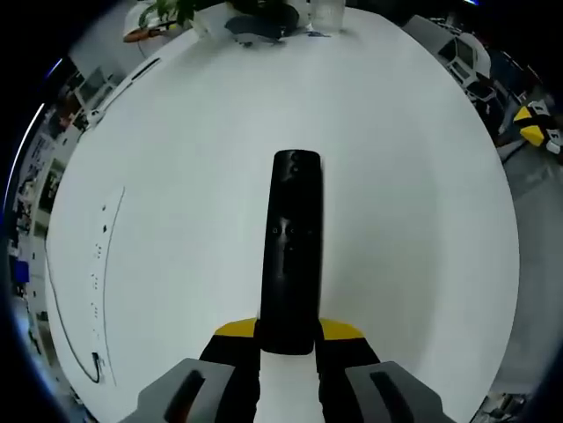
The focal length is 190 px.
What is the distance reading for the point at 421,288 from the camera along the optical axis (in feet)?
0.434

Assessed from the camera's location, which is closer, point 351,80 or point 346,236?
point 346,236

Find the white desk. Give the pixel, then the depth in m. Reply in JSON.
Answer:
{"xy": [413, 203], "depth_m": 0.151}

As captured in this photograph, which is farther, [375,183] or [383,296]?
[375,183]

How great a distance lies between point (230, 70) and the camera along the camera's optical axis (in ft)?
0.705

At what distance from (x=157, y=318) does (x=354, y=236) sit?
20.4 cm

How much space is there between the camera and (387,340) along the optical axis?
0.406ft

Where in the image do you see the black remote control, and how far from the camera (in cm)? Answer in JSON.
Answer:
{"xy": [290, 251], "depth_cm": 12.7}

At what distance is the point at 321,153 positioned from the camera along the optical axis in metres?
0.166

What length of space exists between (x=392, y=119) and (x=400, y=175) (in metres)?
0.084

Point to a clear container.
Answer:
(328, 12)

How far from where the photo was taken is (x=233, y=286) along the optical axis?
0.141 meters

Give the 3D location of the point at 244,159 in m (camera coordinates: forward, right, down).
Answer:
(0.167, -0.045, -0.063)

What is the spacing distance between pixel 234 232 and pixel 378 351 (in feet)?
0.537

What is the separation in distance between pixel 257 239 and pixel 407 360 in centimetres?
18.4

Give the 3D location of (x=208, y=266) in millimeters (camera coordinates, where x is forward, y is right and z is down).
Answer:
(145, -70, 35)

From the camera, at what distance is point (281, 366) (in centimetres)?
12.3

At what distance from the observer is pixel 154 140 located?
0.186 metres

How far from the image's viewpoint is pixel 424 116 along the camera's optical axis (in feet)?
0.588

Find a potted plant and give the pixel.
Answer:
[167,10]
